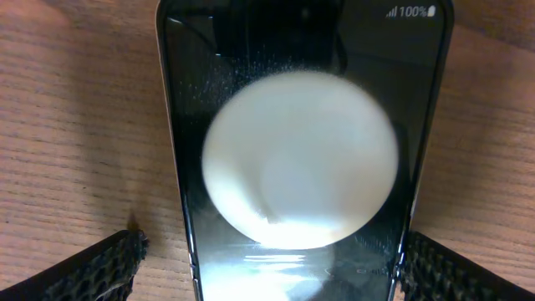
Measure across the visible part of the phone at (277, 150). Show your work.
True span ≈ 7.6 cm
Endpoints: (174, 150), (425, 150)
Span in the image = 425 - 174 = 251 px
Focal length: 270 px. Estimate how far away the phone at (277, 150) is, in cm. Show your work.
Distance from the camera = focal length * true span / span in the image = 270 * 7.6 / 251 = 8.2 cm
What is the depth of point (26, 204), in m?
0.09
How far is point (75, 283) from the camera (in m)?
0.07
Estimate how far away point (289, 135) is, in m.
0.08
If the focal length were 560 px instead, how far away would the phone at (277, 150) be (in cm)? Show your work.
Distance from the camera = focal length * true span / span in the image = 560 * 7.6 / 251 = 17.0 cm
